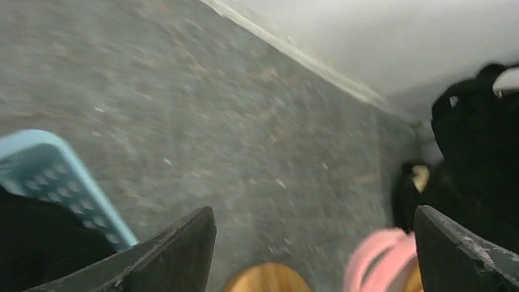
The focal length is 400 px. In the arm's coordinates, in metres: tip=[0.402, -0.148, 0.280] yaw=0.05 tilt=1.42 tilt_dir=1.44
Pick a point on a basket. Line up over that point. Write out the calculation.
Basket: pixel (33, 163)
Spot straight below the gripper: (46, 287)
Offset right in the picture ≈ -0.047 m
Offset up in the picture ≈ 0.069 m
Picture right, in the arm's axes = (cos(yaw), sin(yaw)) = (cos(0.05), sin(0.05)) = (0.999, 0.050)
Picture up, in the arm's axes = (-sin(yaw), cos(yaw)) = (-0.050, 0.999)
Move = offset right × picture right + offset up × picture up = -0.047 × (0.999, 0.050) + 0.069 × (-0.050, 0.999) = (-0.050, 0.067) m
Target = tip + move = (0.402, -0.148) + (-0.050, 0.067) = (0.352, -0.081) m
Length of the move = √((-0.050)² + 0.067²) = 0.084 m
Lined up to begin with (within 0.02 m)? 0.084 ≥ 0.02, so no
